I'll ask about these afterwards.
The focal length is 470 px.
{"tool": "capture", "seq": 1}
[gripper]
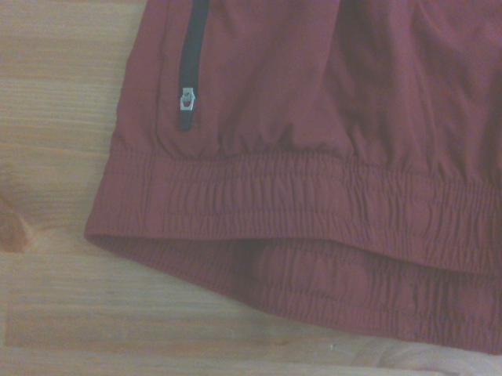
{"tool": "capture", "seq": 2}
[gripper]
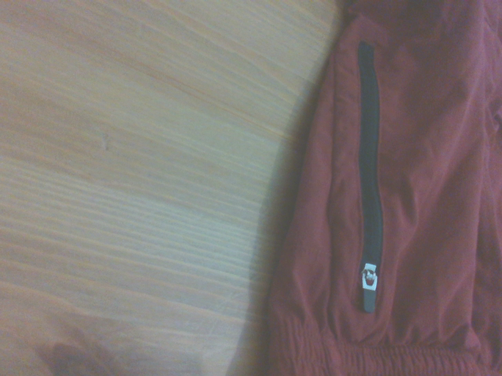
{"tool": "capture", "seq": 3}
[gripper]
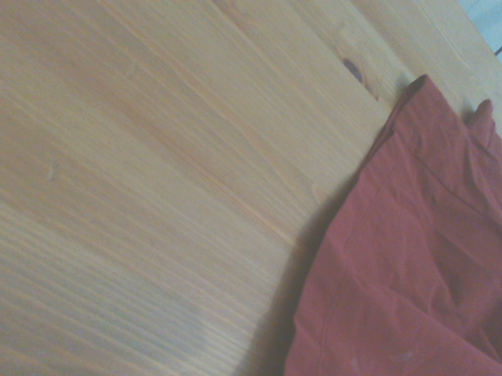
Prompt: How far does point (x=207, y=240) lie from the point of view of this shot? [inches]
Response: 7.5 inches

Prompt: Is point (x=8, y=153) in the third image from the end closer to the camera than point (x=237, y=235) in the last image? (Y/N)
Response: N

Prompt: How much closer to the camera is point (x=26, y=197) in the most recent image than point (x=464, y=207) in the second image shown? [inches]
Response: 4.0 inches

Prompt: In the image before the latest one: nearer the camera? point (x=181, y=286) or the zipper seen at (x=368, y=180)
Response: Point (x=181, y=286)

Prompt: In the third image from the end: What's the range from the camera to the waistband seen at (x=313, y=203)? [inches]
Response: 8.5 inches

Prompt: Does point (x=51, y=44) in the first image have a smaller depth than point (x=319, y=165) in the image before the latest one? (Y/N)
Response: N

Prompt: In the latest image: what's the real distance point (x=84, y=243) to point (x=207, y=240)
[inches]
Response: 2.0 inches

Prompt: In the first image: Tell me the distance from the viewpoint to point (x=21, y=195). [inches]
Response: 9.8 inches

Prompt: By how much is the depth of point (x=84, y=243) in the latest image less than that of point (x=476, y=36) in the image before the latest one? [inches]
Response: 5.1 inches

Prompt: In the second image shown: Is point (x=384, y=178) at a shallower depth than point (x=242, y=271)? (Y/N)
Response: N

